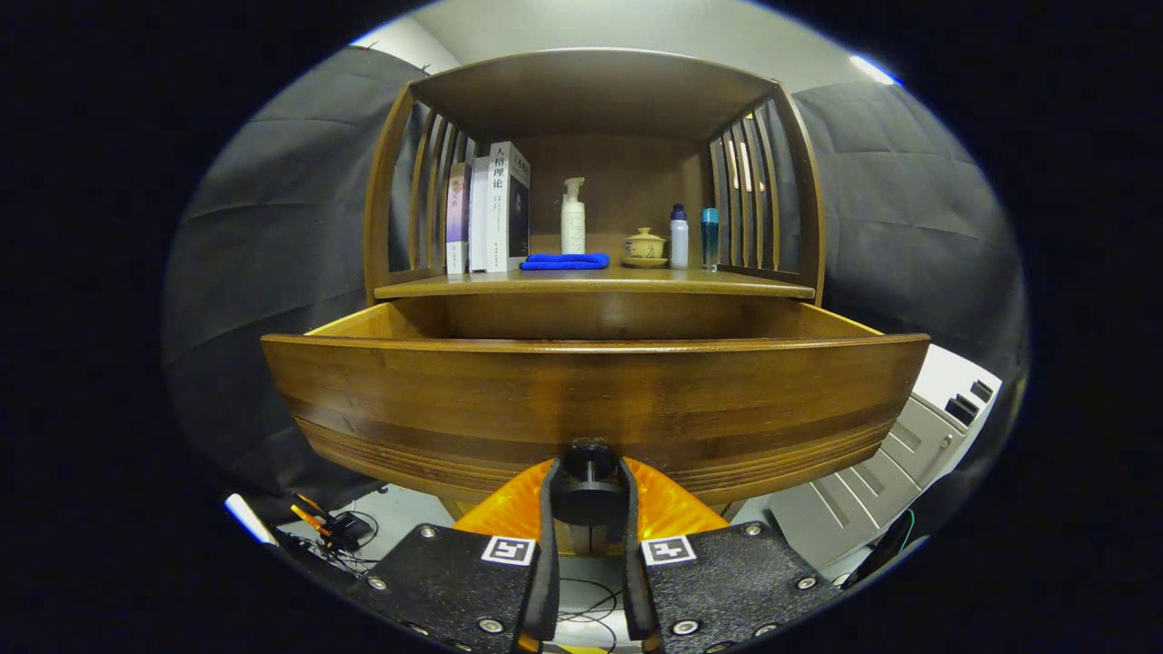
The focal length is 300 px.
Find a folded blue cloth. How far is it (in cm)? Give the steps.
Position in the image: (565, 262)
Edge pixels: (523, 262), (609, 260)
Apparent span = √((609 - 523)² + (262 - 260)²) = 86 px
Real span ≈ 14.3 cm
Distance from the camera = focal length · real span / apparent span = 300 · 14.3 / 86 = 49.9 cm
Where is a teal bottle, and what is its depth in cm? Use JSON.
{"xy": [710, 239], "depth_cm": 51.3}
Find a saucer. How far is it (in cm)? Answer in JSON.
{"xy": [643, 262], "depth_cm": 50.3}
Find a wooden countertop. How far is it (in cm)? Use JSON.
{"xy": [594, 283], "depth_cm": 29.4}
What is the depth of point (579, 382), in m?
0.135
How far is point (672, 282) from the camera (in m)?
0.295
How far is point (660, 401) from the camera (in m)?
0.138
